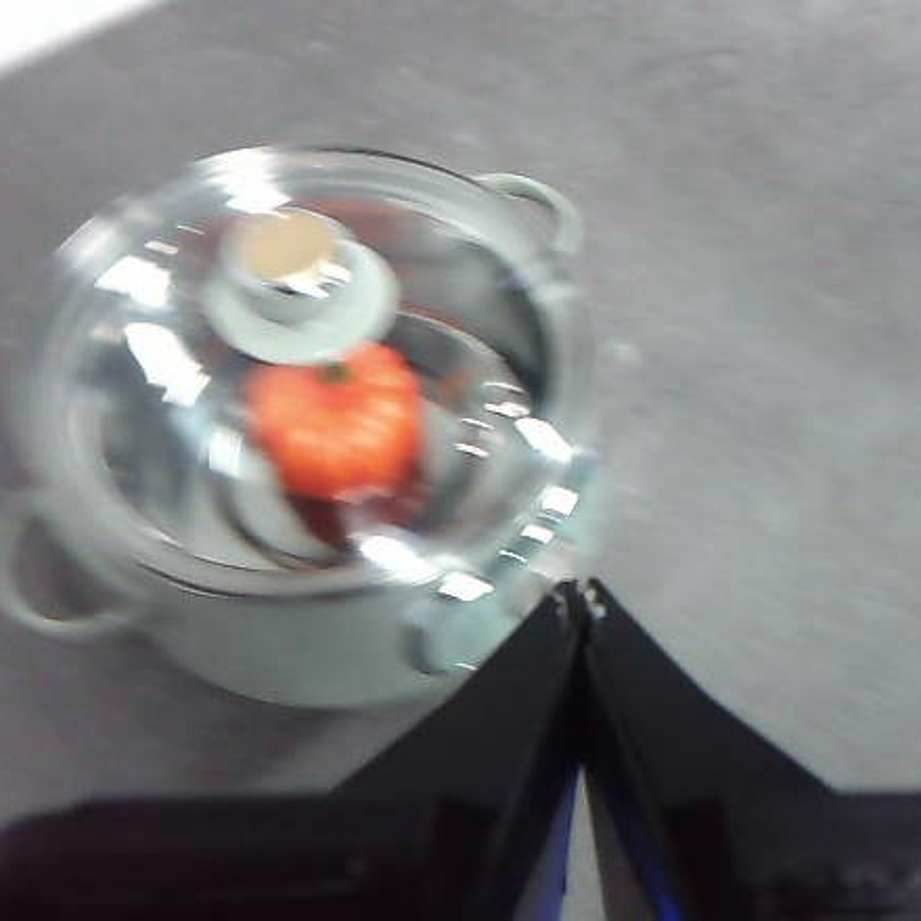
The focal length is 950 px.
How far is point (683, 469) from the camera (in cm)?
55.4
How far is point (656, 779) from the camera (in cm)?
8.0
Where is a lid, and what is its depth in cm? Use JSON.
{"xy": [333, 308], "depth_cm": 38.7}
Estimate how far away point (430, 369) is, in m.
0.496
